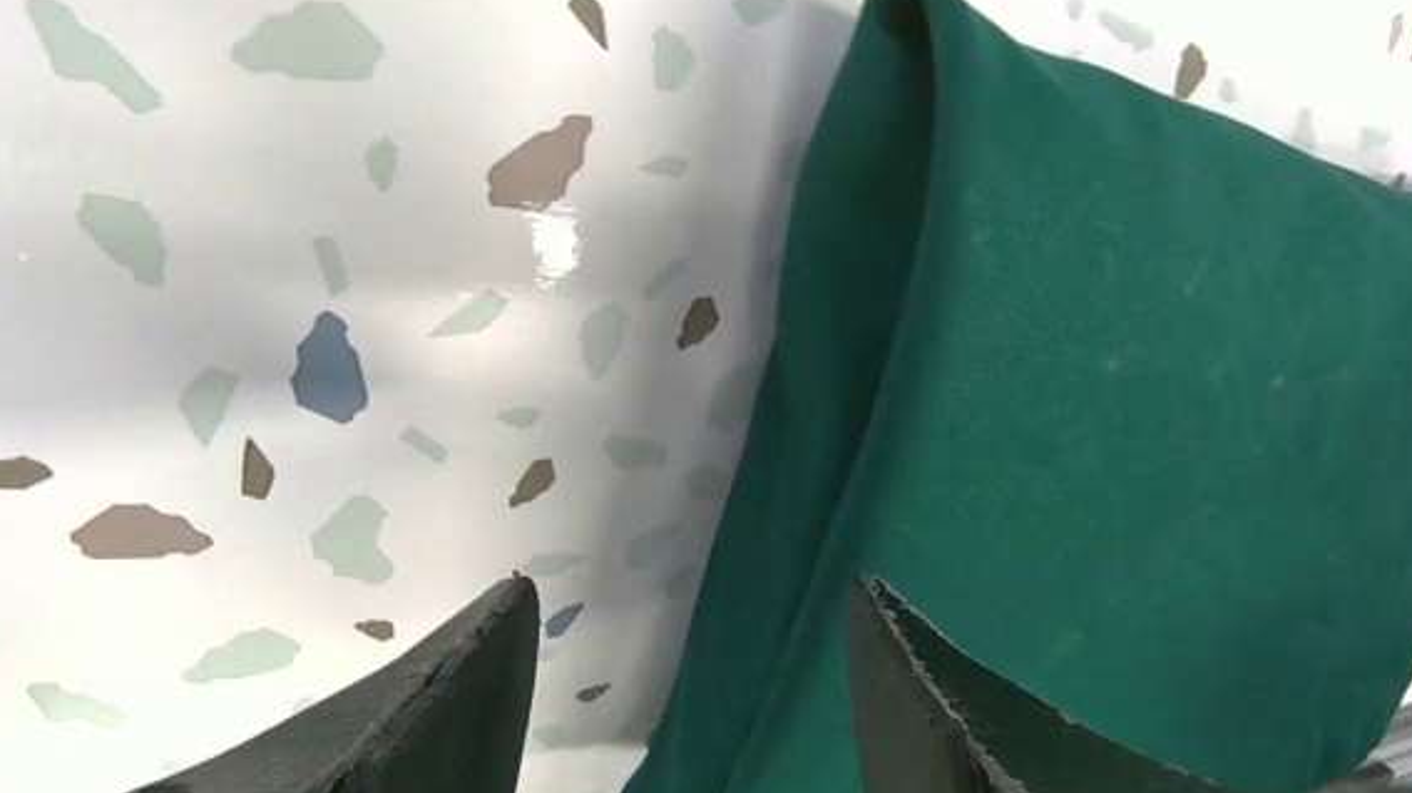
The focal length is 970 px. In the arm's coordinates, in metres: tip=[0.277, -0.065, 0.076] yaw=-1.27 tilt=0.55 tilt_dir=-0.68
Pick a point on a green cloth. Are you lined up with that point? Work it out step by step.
Green cloth: pixel (1147, 389)
Going straight down, the gripper lands at: (555, 397)
Error right in the image ≈ 0.092 m
Error up in the image ≈ 0.013 m
Image right, in the arm's axes = (cos(yaw), sin(yaw)) = (cos(-1.27), sin(-1.27)) = (0.296, -0.955)
Image up, in the arm's axes = (-sin(yaw), cos(yaw)) = (0.955, 0.296)
Move = error right · image right + error up · image up = 0.092 · (0.296, -0.955) + 0.013 · (0.955, 0.296) = (0.040, -0.084) m
Target = tip + move = (0.277, -0.065) + (0.040, -0.084) = (0.317, -0.149) m
Length of the move = √(0.040² + (-0.084)²) = 0.093 m
Lined up (within 0.02 m)? 0.093 ≥ 0.02, so no
